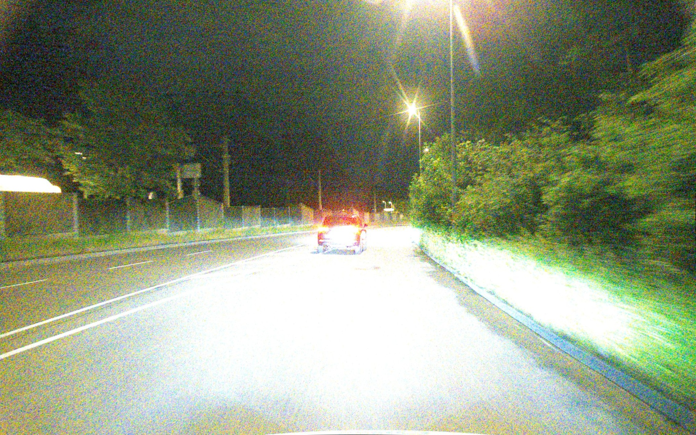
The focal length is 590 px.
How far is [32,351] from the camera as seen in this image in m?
6.67

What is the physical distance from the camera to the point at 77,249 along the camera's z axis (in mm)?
21413

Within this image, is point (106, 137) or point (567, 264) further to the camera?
point (106, 137)

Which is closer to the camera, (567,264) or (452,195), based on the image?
(567,264)

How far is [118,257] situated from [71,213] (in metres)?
2.78

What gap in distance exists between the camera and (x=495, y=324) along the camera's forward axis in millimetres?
8842

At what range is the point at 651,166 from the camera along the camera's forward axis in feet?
16.8

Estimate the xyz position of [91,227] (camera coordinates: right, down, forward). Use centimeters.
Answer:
(-1101, 53, 2458)

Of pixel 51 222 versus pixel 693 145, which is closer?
pixel 693 145

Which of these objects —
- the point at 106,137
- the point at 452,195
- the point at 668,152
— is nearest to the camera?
the point at 668,152

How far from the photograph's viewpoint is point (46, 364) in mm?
6088

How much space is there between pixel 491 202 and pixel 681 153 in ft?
31.2

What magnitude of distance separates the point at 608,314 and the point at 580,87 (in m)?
30.8

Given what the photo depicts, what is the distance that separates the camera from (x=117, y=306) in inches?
391

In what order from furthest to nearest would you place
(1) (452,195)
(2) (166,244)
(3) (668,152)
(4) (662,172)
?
(2) (166,244)
(1) (452,195)
(4) (662,172)
(3) (668,152)

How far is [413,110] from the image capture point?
55.8m

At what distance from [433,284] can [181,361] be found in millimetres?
8509

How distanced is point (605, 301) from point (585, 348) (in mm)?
656

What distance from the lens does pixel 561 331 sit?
7.37 m

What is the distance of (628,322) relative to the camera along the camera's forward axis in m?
5.50

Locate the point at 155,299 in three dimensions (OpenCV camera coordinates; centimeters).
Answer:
(-363, 149, 1070)

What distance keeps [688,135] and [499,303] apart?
586 cm

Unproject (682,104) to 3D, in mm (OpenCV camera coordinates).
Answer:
(2891, -919, 5149)
